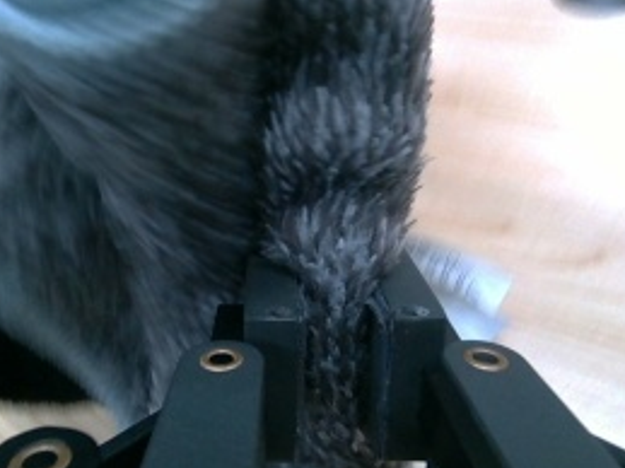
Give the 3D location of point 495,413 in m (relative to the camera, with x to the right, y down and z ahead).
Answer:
(0.021, 0.021, 0.061)

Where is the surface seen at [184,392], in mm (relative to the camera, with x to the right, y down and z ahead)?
(-16, 19, 63)

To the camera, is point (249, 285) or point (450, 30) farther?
point (450, 30)

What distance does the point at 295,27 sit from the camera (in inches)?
3.10

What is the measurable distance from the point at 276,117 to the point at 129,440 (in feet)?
0.17

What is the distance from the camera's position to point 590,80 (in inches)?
9.65

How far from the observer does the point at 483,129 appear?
0.24 meters

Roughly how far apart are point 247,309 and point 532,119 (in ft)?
0.66

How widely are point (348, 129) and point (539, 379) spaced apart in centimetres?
4.4

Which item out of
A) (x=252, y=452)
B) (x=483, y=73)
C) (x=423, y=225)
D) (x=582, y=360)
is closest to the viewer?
(x=252, y=452)

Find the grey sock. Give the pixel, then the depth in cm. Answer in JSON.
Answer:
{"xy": [336, 174], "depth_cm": 8.4}

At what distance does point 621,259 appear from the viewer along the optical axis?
7.63 inches

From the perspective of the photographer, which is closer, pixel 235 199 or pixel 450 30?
pixel 235 199

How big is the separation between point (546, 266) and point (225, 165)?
0.489 ft

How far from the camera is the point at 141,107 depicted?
8.1 centimetres

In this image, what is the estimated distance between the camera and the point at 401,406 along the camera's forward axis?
7.8cm

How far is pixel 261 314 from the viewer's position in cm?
7.6

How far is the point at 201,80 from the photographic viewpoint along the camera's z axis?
80 millimetres
